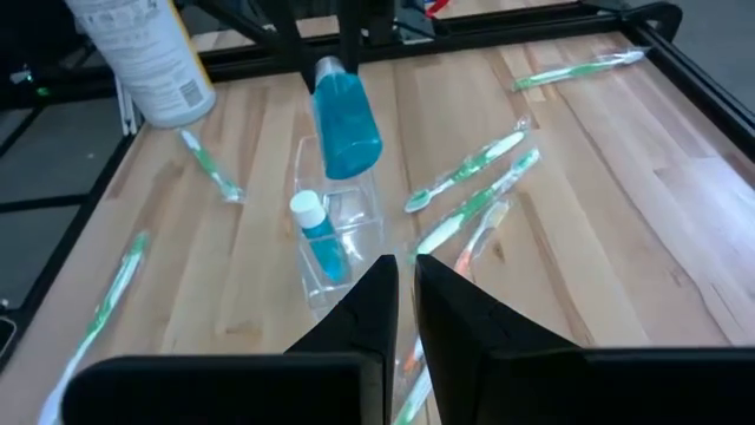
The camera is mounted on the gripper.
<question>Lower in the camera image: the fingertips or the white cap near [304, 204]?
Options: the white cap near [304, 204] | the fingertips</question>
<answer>the fingertips</answer>
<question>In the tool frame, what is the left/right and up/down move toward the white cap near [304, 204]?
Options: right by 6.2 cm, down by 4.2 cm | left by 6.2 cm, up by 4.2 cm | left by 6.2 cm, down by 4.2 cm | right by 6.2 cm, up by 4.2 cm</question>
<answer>left by 6.2 cm, down by 4.2 cm</answer>
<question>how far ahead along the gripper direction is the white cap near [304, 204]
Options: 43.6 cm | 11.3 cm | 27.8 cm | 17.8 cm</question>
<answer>17.8 cm</answer>
